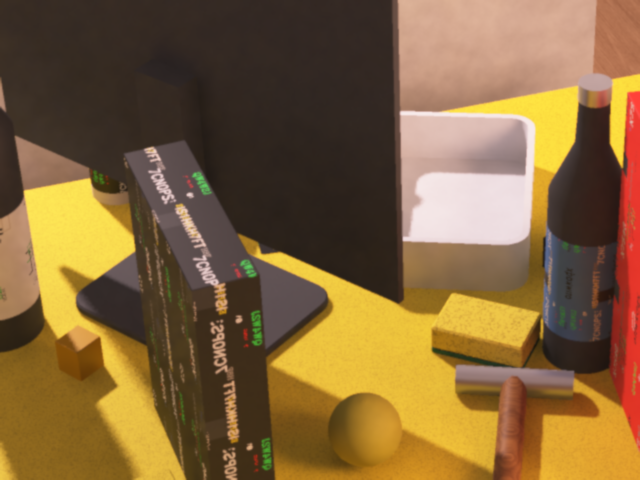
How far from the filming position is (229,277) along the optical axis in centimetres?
144.6

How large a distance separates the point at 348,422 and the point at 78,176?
0.773m

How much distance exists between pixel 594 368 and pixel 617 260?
0.428ft

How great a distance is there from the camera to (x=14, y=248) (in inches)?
70.24

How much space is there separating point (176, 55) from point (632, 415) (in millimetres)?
532

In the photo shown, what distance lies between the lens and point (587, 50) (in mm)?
2415

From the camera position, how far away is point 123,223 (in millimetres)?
2012

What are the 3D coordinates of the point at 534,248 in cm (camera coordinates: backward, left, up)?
(-194.4, -22.4, -0.9)

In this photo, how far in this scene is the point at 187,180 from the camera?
1558mm

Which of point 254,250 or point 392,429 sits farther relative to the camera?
point 254,250

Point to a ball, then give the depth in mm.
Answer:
[365, 429], 1643 mm

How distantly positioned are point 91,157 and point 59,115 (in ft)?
0.175

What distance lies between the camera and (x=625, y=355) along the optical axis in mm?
1701

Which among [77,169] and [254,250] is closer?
[254,250]

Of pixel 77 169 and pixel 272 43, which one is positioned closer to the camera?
pixel 272 43

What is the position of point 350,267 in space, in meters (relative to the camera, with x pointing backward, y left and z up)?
(-1.707, -0.028, -0.025)

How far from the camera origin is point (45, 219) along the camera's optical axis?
202.4cm

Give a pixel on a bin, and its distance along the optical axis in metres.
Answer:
[466, 200], 2.015 metres

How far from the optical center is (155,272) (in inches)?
62.10
